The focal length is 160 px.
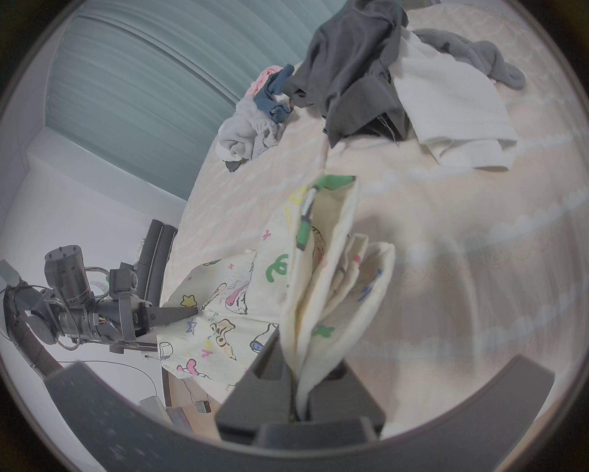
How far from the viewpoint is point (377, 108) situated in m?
0.113

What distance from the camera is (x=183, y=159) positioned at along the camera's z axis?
1.522 meters

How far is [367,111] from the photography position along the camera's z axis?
0.128m

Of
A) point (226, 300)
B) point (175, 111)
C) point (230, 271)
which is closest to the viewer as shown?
point (226, 300)

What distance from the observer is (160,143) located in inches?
49.15

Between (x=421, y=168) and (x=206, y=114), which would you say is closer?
(x=421, y=168)

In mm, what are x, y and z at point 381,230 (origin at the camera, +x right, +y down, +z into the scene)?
(80, -5, 136)

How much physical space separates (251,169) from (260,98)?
0.597 feet

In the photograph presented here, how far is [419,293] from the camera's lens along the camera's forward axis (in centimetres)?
10.0

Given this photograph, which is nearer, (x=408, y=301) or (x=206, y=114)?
(x=408, y=301)

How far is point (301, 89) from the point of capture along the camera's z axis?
0.180 m

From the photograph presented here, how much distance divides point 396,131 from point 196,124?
1.805m

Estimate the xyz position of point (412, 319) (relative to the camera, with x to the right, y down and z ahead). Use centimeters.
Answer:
(9.1, 6.4, 9.6)

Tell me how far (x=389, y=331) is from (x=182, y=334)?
8.92 inches

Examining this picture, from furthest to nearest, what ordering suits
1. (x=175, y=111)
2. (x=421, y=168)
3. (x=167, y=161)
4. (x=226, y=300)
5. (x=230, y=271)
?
(x=167, y=161), (x=175, y=111), (x=230, y=271), (x=226, y=300), (x=421, y=168)

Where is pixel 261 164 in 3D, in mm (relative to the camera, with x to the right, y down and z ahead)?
(-77, -165, 345)

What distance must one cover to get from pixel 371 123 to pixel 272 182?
18.6 cm

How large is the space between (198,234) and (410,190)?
0.522m

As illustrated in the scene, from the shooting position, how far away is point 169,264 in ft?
2.026

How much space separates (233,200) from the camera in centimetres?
36.5

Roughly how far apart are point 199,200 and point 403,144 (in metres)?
0.707

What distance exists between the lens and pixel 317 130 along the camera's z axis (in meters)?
0.251

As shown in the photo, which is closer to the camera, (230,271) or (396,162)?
(396,162)
